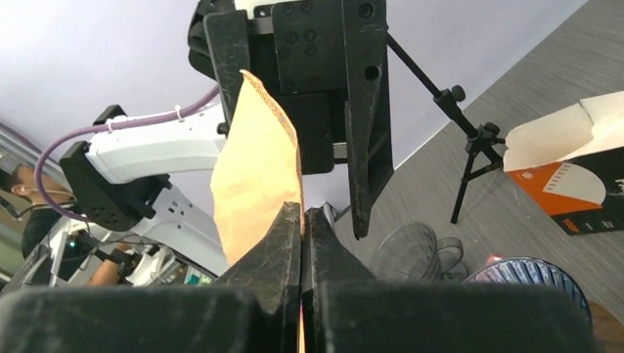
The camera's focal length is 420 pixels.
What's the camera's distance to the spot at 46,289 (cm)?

3.5 centimetres

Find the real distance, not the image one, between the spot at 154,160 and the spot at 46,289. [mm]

422 millimetres

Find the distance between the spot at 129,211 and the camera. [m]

0.491 metres

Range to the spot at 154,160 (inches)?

17.0 inches

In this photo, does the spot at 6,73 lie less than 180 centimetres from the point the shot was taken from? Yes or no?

Yes

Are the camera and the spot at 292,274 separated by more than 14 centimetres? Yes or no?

No

